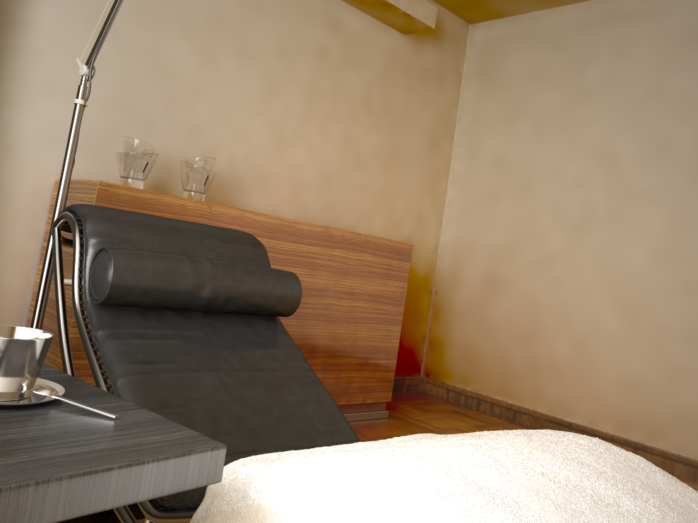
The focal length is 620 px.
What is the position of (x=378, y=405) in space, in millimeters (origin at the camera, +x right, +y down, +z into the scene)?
(148, 723, 3237)

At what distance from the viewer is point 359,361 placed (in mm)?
3070

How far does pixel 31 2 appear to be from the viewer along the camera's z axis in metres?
2.27

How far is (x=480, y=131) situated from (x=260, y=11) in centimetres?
169

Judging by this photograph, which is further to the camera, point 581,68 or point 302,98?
point 581,68

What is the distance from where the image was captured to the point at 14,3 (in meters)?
2.23

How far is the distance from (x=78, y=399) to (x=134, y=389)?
18.3 inches

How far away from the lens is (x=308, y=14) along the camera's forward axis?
3.17 metres

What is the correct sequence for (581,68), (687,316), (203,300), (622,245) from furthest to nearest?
(581,68), (622,245), (687,316), (203,300)

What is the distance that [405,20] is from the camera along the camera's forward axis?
3464mm

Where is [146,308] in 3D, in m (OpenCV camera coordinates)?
(-0.49, 0.11, 1.54)

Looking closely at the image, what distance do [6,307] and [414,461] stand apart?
2.04 m

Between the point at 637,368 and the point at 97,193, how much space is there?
8.68ft

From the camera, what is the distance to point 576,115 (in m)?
3.53

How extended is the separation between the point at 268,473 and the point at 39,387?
12.9 inches

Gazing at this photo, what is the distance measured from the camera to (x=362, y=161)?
3560 mm

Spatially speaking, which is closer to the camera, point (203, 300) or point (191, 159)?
point (203, 300)

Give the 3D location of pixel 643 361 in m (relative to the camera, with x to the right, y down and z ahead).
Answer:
(1.46, 0.49, 3.17)

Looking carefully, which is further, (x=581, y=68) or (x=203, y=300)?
(x=581, y=68)

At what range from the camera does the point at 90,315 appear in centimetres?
143

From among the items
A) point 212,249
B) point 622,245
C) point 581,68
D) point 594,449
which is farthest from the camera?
point 581,68

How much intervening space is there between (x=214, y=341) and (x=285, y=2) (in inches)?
83.5

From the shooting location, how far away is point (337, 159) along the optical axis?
342 centimetres
